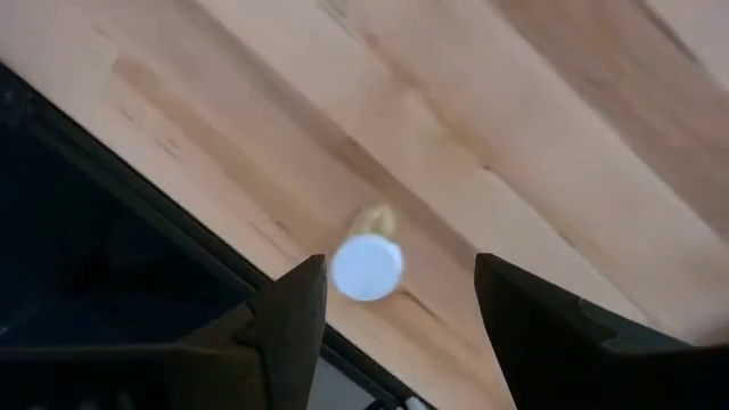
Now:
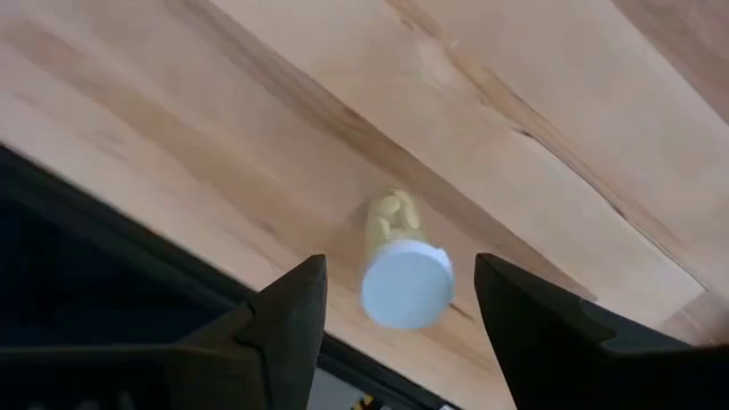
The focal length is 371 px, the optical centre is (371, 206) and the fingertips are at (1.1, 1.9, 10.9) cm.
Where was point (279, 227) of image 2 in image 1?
[289, 224]
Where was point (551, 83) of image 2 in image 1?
[508, 130]
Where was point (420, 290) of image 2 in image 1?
[376, 273]
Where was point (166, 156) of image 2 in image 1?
[211, 161]
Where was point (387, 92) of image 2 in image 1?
[380, 128]
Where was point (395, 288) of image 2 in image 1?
[357, 268]
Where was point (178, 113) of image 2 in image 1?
[223, 129]
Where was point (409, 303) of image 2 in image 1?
[367, 282]
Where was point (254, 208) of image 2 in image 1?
[272, 208]
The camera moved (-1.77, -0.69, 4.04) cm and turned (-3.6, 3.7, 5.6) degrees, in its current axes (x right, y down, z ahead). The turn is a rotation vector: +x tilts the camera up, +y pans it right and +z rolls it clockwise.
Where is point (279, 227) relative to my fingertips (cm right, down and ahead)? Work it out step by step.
Match in image 1: (289, 224)
Lens distortion: small
Without the rotation = (289, 224) rotated by (3.6, -3.7, -5.6) degrees = (265, 210)
Parallax in y = 210 - 227 = -17 px
Pixels from centre = 210 - 206 = 4 px
Depth = (focal length * move down - pixels from centre * move ahead) / parallax = (371 * (-0.69) - 4 * 4.04) / (-17) = (-255.99 - 16.16) / (-17) = -272.15 / (-17) = 16.0 cm
Right of the camera = (x - centre x) * depth / focal length = (279 - 371) * 16.0 / 371 = -4.0 cm
Down from the camera = (y - centre y) * depth / focal length = (227 - 206) * 16.0 / 371 = 0.9 cm
Offset = (right, down, depth) - fingertips = (-4.0, 0.9, 16.0) - (1.1, 1.9, 10.9) = (-5.1, -1.0, 5.1) cm
Would closing now pinch that exact spot? no
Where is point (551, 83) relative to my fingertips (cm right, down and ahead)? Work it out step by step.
Match in image 1: (508, 130)
Lens distortion: small
Without the rotation = (508, 130) rotated by (3.6, -3.7, -5.6) degrees = (474, 95)
Parallax in x = 474 - 551 = -77 px
Pixels from centre = 474 - 371 = 103 px
Depth = (focal length * move right - pixels from centre * move ahead) / parallax = (371 * (-1.77) - 103 * 4.04) / (-77) = (-656.67 - 416.12) / (-77) = -1072.79 / (-77) = 13.9 cm
Right of the camera = (x - centre x) * depth / focal length = (551 - 371) * 13.9 / 371 = 6.7 cm
Down from the camera = (y - centre y) * depth / focal length = (83 - 206) * 13.9 / 371 = -4.6 cm
Offset = (right, down, depth) - fingertips = (6.7, -4.6, 13.9) - (1.1, 1.9, 10.9) = (5.6, -6.5, 3.0) cm
Would closing now pinch that exact spot? no
